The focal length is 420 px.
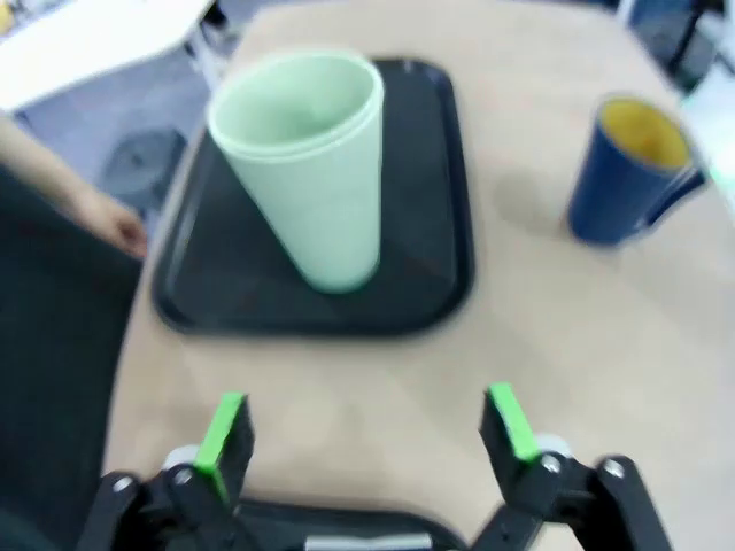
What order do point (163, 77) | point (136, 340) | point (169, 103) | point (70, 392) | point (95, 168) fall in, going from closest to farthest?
point (70, 392), point (136, 340), point (95, 168), point (169, 103), point (163, 77)

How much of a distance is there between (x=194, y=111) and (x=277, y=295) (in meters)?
2.032

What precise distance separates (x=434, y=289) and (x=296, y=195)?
0.147m

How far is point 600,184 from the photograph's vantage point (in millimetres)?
256

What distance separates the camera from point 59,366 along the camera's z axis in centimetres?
25.4

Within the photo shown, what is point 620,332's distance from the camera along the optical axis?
0.282 m

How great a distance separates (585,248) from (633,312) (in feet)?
0.224

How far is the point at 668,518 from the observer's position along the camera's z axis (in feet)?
0.696

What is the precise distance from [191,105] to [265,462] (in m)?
2.203

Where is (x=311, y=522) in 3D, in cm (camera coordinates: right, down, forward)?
(-3.6, 15.9, 24.4)

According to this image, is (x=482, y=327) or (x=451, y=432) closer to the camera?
(x=451, y=432)

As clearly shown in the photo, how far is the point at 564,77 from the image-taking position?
425 millimetres

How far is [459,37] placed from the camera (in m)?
0.476

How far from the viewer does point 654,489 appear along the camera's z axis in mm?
225

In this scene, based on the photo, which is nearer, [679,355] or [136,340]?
[679,355]

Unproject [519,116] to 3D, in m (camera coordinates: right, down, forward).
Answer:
(0.161, -0.175, 0.394)

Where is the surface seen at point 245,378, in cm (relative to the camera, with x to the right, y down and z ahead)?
(-9.0, 7.0, 29.4)

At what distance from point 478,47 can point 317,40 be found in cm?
21.4

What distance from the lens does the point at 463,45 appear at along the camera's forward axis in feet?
1.530

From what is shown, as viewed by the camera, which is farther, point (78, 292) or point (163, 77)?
point (163, 77)

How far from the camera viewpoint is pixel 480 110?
0.402 m

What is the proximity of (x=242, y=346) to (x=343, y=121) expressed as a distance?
0.589 ft

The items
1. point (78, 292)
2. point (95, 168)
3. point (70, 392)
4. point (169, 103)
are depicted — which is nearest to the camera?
point (70, 392)
